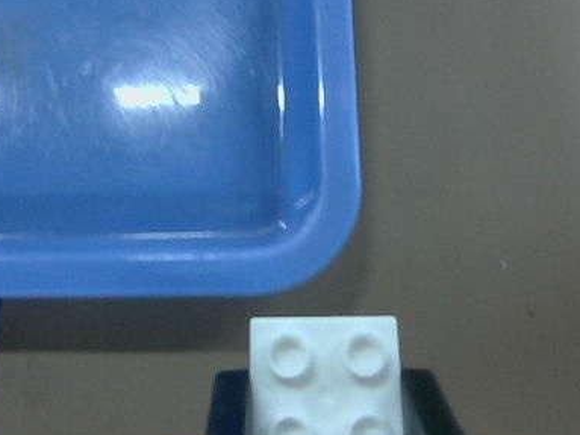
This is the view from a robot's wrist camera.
The camera sees the surface at x=402, y=29 at a depth of 11 inches.
The camera sees the surface at x=200, y=285 at a depth of 9 inches.
The camera sees the surface at x=480, y=208 at a depth of 10 inches.
The camera sees the surface at x=35, y=156 at a depth of 10 inches.
